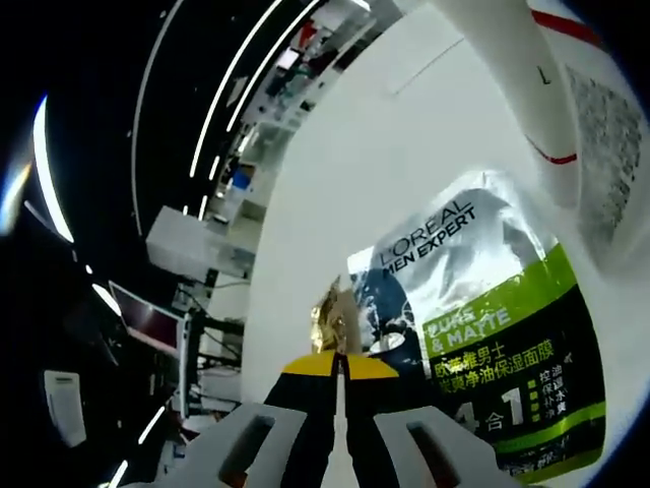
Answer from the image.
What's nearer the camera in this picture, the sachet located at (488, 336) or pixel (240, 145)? The sachet located at (488, 336)
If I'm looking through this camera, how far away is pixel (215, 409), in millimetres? 1084 mm
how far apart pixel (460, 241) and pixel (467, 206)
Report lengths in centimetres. 1.9 cm
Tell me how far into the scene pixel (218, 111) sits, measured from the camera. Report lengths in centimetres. 365.0 cm
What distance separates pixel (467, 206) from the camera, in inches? 3.7 in
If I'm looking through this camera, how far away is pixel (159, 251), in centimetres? 307.3 cm
